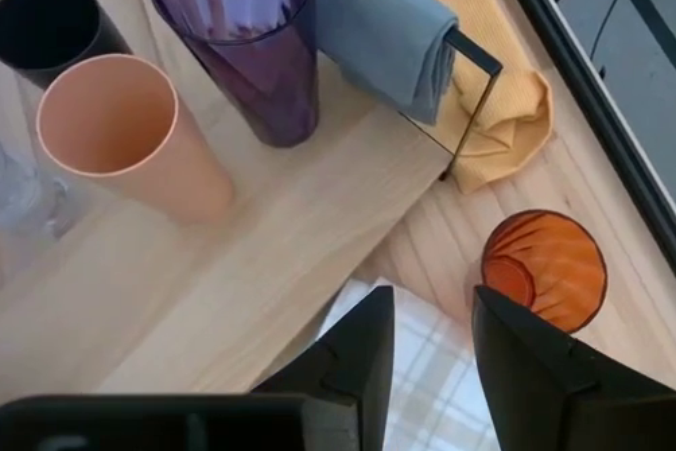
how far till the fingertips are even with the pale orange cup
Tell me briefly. It's 20 cm.
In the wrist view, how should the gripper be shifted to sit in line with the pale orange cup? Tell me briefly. 20 cm left and 1 cm up, roughly.
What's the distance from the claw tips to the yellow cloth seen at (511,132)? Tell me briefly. Around 36 cm to the yellow cloth seen at (511,132).
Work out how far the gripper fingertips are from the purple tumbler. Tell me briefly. Approximately 28 cm.
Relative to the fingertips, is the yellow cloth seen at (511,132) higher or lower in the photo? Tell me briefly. In the photo, the yellow cloth seen at (511,132) appears higher than the fingertips.
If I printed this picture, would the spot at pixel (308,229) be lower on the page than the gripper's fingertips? No.
